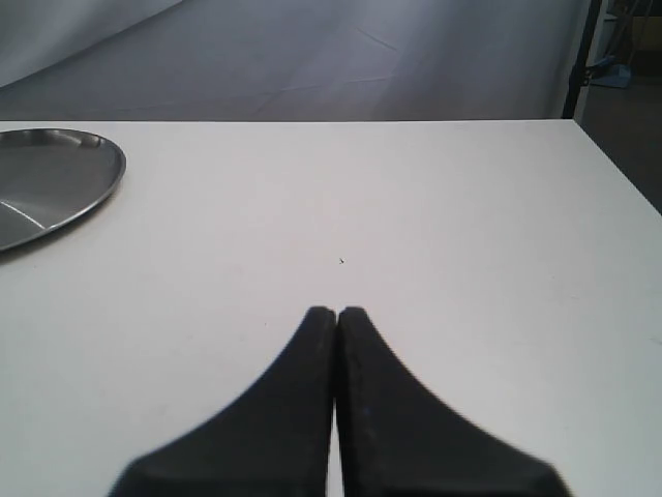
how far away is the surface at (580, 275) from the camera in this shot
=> 16.1 inches
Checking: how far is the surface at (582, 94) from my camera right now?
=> 43.7 inches
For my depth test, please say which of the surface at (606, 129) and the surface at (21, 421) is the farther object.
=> the surface at (606, 129)
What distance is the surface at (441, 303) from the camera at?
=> 15.0 inches
